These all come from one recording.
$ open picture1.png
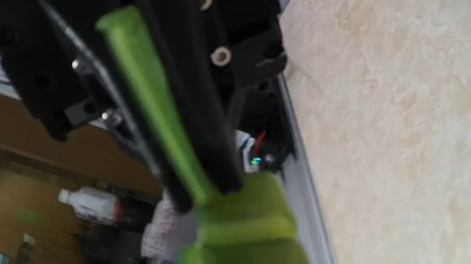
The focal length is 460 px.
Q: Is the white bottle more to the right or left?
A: left
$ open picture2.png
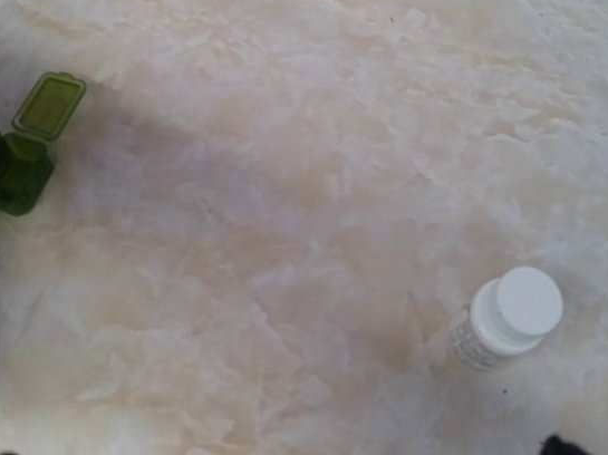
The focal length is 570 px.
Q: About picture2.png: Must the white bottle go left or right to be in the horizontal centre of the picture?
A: left
